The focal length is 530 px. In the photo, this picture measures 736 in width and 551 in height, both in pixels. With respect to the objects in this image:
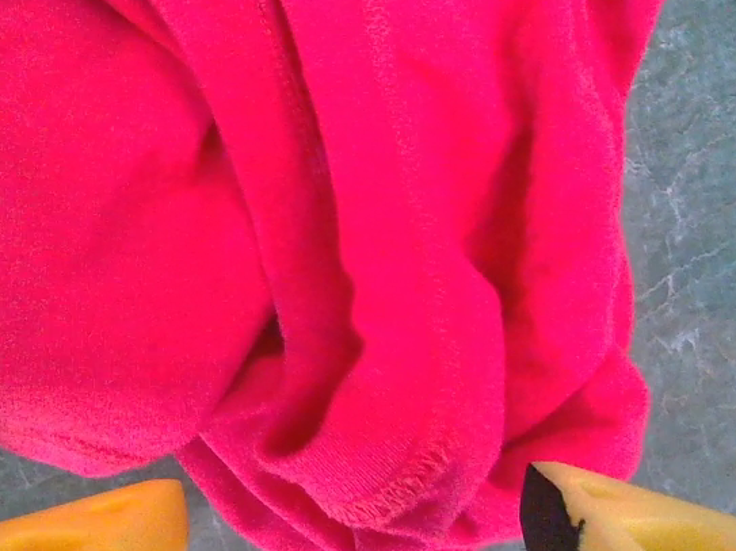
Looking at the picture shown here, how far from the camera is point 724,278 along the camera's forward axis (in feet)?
0.945

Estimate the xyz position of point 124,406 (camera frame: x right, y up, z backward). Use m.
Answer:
(-0.046, -0.025, -0.098)

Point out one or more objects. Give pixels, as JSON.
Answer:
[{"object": "t-shirt", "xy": [366, 482]}]

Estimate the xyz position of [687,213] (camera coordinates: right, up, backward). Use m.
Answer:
(0.162, 0.031, -0.277)

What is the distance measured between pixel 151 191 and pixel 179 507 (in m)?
0.065

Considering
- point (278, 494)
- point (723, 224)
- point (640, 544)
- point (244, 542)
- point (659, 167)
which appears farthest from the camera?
point (723, 224)

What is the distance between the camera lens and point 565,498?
0.077 meters

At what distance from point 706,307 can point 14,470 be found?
0.992ft

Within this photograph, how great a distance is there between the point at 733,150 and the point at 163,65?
312 mm

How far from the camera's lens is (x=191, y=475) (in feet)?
0.438

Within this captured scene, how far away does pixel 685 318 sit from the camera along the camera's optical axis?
26.7 cm

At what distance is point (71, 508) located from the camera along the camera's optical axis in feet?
0.244

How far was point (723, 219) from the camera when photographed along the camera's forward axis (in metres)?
0.292

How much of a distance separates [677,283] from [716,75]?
12.6cm

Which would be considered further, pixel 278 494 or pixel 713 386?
pixel 713 386

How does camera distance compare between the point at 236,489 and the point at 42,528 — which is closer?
the point at 42,528

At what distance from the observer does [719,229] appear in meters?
0.289

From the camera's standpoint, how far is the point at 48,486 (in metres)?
0.127
